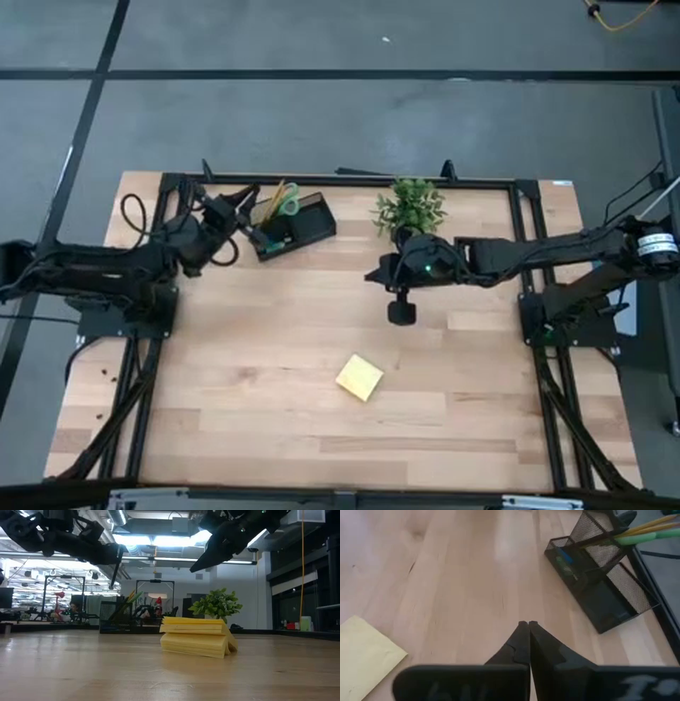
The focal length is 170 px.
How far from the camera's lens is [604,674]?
35 millimetres

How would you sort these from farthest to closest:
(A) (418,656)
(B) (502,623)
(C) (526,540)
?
(C) (526,540), (B) (502,623), (A) (418,656)

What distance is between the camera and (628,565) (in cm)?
42.3

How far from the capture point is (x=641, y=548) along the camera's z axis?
2.047 metres

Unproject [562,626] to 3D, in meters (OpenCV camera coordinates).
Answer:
(0.092, 0.036, 0.303)

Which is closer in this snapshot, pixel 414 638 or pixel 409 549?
pixel 414 638

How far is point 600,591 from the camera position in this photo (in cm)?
35.5

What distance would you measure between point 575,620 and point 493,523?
0.932 feet

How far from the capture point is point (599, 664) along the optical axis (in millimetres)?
281

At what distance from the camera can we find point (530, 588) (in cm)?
33.1

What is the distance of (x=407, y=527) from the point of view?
0.349 metres

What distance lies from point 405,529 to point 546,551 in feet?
0.967

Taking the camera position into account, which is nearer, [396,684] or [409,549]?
[396,684]

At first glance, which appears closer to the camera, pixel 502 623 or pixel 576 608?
pixel 502 623

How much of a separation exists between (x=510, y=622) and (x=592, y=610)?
0.535ft

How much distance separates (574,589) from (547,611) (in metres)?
0.076

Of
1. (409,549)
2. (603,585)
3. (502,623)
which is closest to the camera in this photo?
(502,623)

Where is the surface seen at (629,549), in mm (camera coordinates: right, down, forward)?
(209, -98, 300)

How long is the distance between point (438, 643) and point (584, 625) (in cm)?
24.7

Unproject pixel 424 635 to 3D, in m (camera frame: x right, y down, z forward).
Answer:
(-0.124, 0.044, 0.251)

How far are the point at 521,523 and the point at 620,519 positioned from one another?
0.927 ft

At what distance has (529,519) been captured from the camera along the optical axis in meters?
0.437

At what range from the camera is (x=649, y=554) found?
201.6 cm
